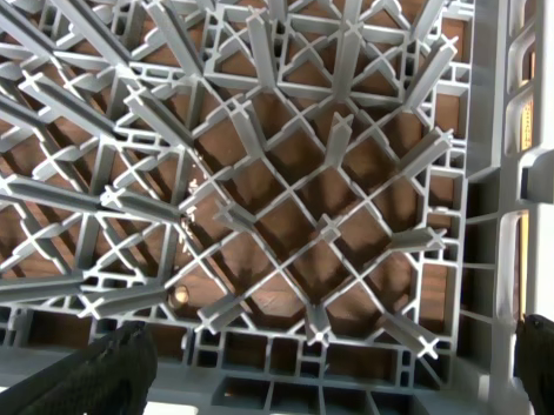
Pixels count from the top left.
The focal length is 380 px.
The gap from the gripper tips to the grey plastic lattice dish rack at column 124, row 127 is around 24.2 centimeters.
